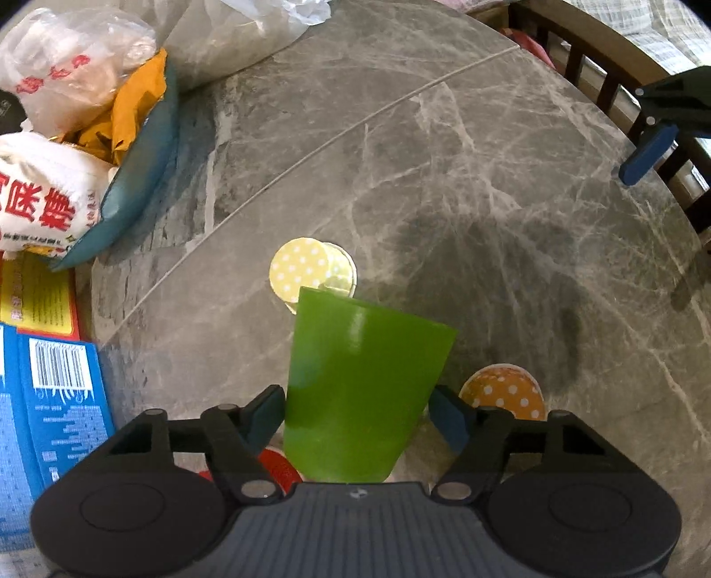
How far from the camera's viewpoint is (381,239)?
19.4cm

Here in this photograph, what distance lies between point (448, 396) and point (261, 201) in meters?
0.184

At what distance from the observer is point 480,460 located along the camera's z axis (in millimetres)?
70

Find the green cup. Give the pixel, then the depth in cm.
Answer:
(365, 387), 11.6 cm

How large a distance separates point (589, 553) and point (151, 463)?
0.294ft

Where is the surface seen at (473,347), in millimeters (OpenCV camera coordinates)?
(64, 16, 171)

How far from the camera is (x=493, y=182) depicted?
179 millimetres

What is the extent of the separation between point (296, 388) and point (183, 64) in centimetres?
34.0

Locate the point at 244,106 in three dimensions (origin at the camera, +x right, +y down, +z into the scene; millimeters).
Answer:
(-101, -194, 252)

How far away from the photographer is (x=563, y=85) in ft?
0.555

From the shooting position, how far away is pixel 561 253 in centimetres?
16.1

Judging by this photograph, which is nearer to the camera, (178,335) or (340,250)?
(340,250)

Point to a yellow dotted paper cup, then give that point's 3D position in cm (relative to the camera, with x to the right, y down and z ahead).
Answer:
(310, 271), at (-2.3, -2.4, 17.7)

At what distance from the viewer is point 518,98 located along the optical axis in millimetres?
179

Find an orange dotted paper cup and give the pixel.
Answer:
[502,398]

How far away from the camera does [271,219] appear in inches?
8.67

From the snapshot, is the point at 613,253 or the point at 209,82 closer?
the point at 613,253

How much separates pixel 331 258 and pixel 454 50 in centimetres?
21.2

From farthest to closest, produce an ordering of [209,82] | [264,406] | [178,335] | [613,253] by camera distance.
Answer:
1. [209,82]
2. [178,335]
3. [613,253]
4. [264,406]

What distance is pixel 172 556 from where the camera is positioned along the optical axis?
0.038 metres
